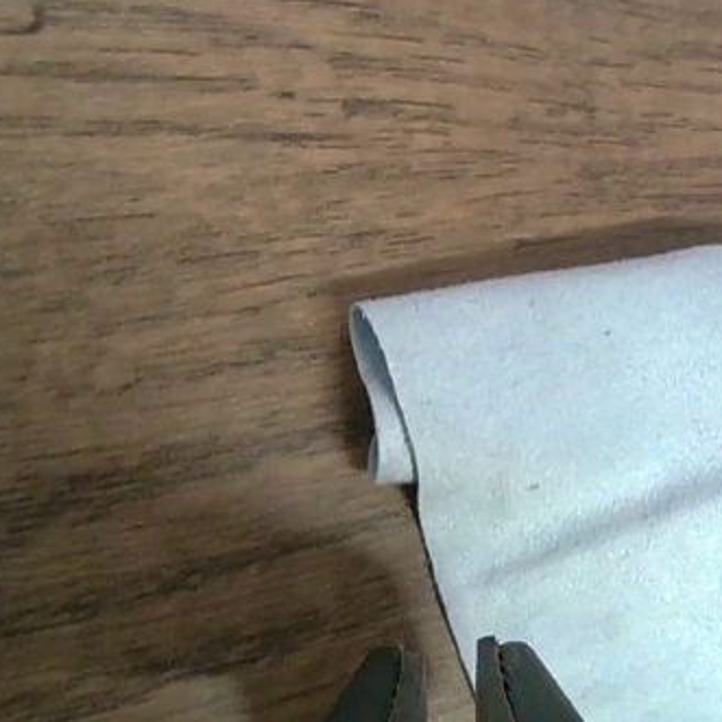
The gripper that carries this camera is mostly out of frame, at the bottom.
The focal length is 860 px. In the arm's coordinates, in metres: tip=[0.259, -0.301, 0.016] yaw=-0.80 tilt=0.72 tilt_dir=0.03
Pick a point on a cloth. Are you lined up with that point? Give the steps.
Cloth: pixel (707, 472)
Going straight down, the gripper lands at: (416, 676)
Offset right in the image ≈ 0.038 m
Offset up in the image ≈ 0.025 m
Image right, in the arm's axes = (cos(yaw), sin(yaw)) = (cos(-0.80), sin(-0.80)) = (0.697, -0.717)
Image up, in the arm's axes = (-sin(yaw), cos(yaw)) = (0.717, 0.697)
Move = offset right · image right + offset up · image up = 0.038 · (0.697, -0.717) + 0.025 · (0.717, 0.697) = (0.044, -0.010) m
New position = tip + move = (0.259, -0.301) + (0.044, -0.010) = (0.303, -0.311) m
Length of the move = √(0.044² + (-0.010)²) = 0.045 m
Lined up (within 0.02 m)? 0.045 ≥ 0.02, so no
